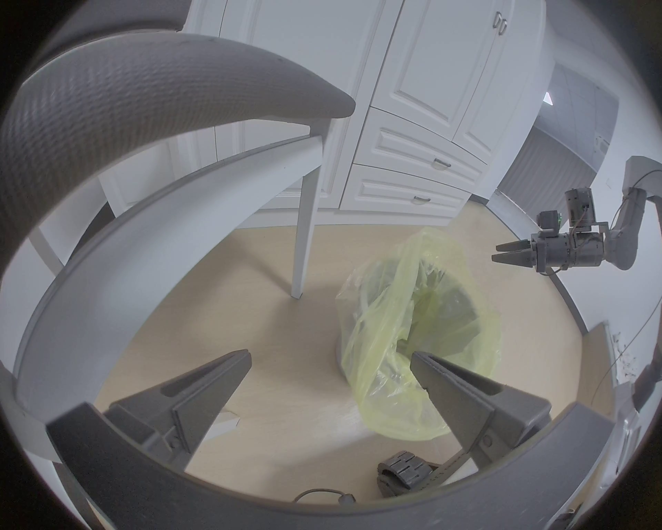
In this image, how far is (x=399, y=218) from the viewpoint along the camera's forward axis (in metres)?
0.820

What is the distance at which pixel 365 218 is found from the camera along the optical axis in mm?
750

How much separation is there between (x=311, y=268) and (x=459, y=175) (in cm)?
81.5

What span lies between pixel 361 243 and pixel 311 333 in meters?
0.411

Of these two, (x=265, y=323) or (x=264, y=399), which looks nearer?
(x=264, y=399)

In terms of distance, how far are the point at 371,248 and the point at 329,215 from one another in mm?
211

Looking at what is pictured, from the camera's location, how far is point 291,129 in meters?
0.394

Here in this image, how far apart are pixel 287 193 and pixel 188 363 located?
54.5 centimetres

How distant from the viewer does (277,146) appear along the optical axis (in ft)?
0.404

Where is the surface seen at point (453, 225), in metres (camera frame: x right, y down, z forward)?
(0.839, -0.275, 1.059)

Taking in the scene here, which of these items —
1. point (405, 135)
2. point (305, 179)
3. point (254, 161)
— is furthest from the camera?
point (405, 135)

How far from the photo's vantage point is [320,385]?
0.341 meters

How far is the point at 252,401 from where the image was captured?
0.949ft

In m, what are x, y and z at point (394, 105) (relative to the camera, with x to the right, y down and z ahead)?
(0.186, -0.472, 0.397)

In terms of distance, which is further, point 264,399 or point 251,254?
point 251,254

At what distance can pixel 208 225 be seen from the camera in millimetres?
83

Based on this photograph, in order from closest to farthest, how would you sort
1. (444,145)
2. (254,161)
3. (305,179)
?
(254,161) < (305,179) < (444,145)

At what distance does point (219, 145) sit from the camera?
360 mm

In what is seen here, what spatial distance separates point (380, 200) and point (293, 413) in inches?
29.15

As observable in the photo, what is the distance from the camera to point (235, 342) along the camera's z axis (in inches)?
14.14

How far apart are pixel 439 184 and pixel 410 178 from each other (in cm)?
19.7

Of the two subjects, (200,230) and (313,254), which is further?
(313,254)

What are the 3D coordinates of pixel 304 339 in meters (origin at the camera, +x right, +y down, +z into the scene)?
(-0.062, 0.175, 0.403)
